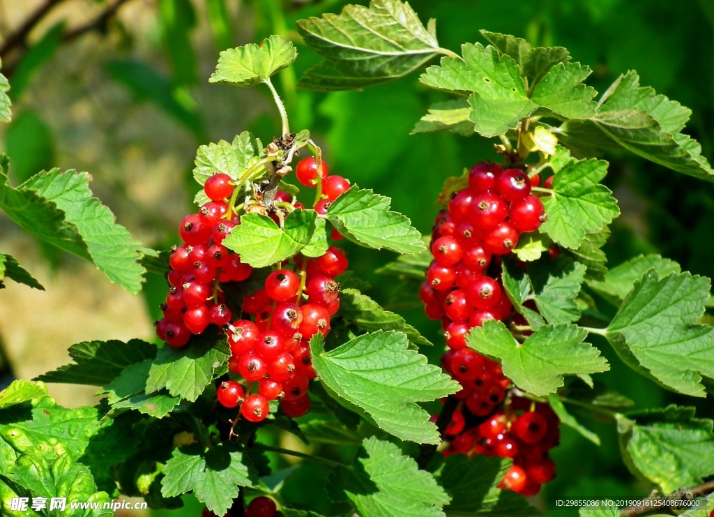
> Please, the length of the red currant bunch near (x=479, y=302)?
10.7 cm
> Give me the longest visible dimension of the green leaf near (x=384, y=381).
4.9 cm
